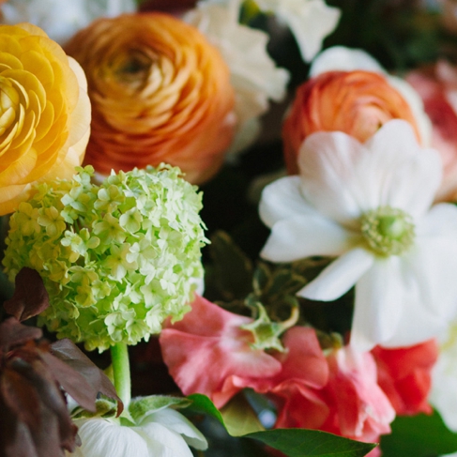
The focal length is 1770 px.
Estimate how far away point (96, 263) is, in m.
0.54
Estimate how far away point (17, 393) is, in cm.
51.0
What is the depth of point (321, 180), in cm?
59.1
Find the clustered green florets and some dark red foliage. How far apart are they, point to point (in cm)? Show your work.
Clustered green florets: pixel (110, 251), depth ~ 53.6 cm
Dark red foliage: pixel (12, 400), depth ~ 50.8 cm
Gap across the image ~ 4.8 cm
Depth gap = 53.6 - 50.8 = 2.8 cm
Straight-line distance = sqrt(gap across the image**2 + depth gap**2) = sqrt(4.8**2 + 2.8**2) = 5.6 cm
